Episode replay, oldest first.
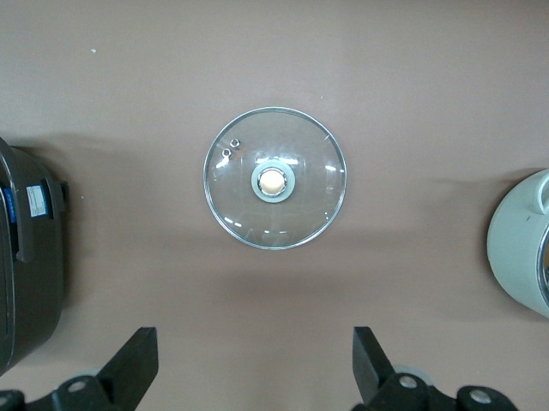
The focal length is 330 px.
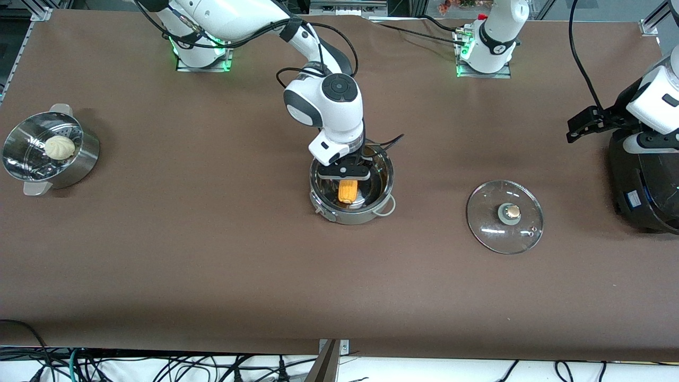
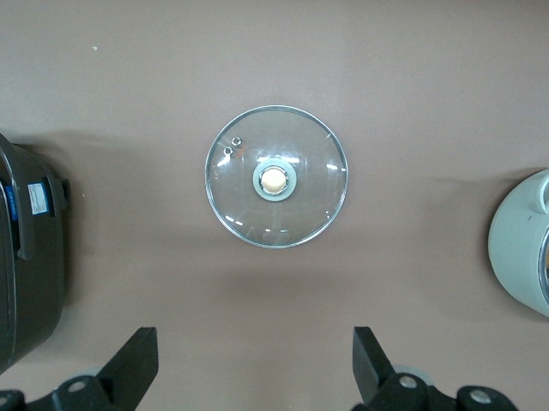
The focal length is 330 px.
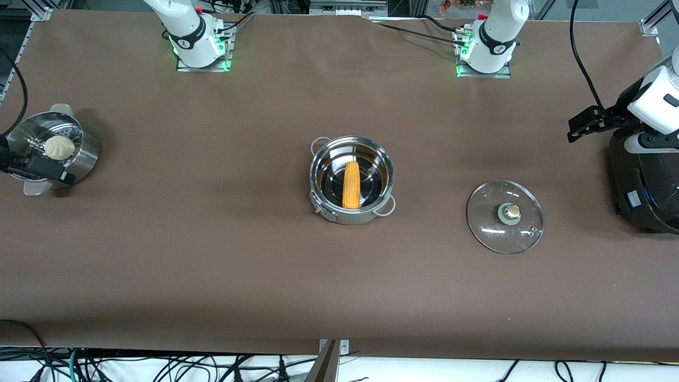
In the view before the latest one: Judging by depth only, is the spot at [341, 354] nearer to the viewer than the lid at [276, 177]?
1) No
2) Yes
1)
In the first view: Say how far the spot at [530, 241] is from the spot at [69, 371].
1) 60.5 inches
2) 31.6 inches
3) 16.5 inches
2)
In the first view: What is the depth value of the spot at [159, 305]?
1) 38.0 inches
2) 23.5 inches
2)
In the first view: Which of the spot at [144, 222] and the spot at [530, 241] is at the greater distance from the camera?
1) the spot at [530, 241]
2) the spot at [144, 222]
2)
